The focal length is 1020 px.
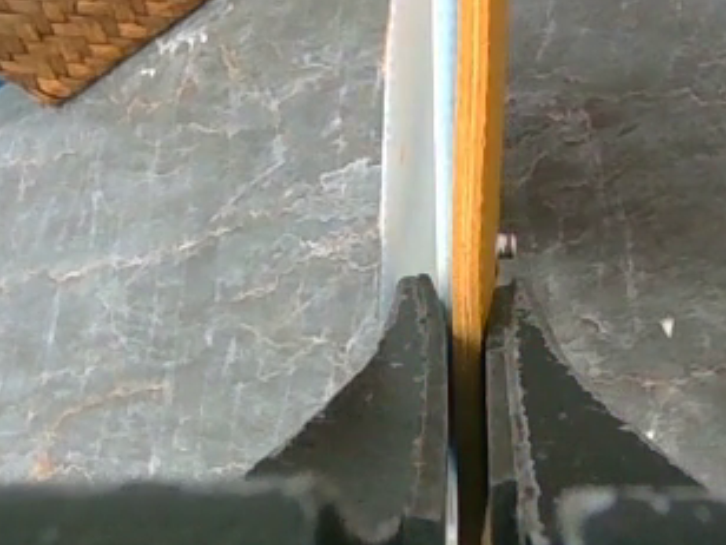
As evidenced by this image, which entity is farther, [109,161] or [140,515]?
[109,161]

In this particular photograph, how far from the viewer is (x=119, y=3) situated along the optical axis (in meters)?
0.393

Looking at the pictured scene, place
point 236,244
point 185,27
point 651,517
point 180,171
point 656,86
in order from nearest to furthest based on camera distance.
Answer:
point 651,517 < point 656,86 < point 236,244 < point 180,171 < point 185,27

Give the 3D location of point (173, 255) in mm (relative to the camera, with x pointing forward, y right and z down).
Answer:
(360, -64, -6)

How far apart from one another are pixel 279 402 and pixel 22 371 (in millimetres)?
149

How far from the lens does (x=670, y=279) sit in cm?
22.1

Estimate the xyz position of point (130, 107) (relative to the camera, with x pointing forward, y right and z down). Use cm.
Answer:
(41.2, -9.0, -6.6)

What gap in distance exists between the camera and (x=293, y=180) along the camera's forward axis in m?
0.326

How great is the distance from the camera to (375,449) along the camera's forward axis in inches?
3.42

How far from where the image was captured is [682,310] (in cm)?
21.7

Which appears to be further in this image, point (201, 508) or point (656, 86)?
point (656, 86)

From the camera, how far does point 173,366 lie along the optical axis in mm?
342

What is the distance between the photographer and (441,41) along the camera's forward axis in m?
0.114

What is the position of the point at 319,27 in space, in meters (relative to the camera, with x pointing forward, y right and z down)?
(0.340, -0.014, -0.082)

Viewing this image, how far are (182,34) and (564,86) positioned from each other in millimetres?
192

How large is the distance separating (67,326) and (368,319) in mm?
157

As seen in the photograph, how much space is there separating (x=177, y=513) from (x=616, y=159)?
21.9 centimetres

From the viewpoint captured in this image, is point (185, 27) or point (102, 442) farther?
point (185, 27)

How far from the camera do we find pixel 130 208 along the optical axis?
0.389m

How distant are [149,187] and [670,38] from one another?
0.697 feet

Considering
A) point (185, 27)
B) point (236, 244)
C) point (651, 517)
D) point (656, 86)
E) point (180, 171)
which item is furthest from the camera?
point (185, 27)

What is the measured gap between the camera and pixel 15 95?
491 millimetres

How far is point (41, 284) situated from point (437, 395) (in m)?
0.345
